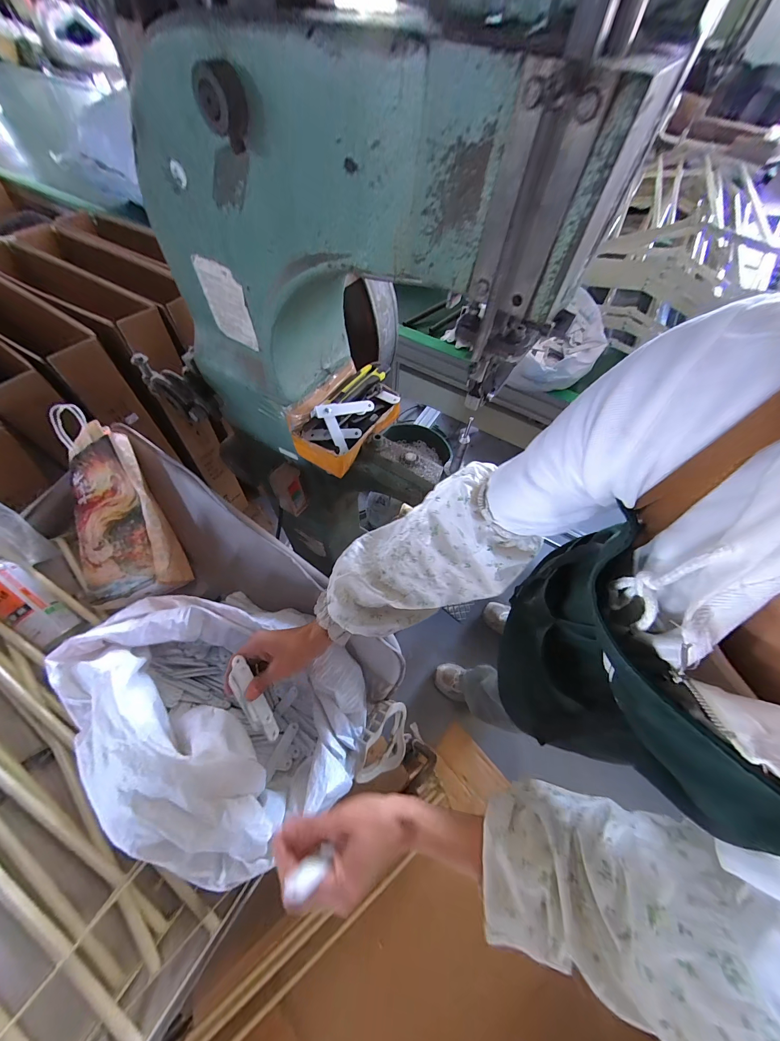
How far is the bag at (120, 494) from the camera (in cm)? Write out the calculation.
Endpoints: (67, 403), (133, 600)
Physical size ≈ 36.6 cm
Size in pixels = √((133 − 67)² + (600 − 403)²) = 208 px
Focal length ≈ 330 px
Distance from the camera = focal length × physical size ÷ size in pixels = 330 × 36.6 ÷ 208 = 58.1 cm
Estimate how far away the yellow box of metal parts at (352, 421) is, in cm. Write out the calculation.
Endpoints: (301, 458), (385, 374)
Physical size ≈ 20.2 cm
Size in pixels = √((385 − 301)² + (458 − 374)²) = 119 px
Distance from the camera = focal length × physical size ÷ size in pixels = 330 × 20.2 ÷ 119 = 56.0 cm
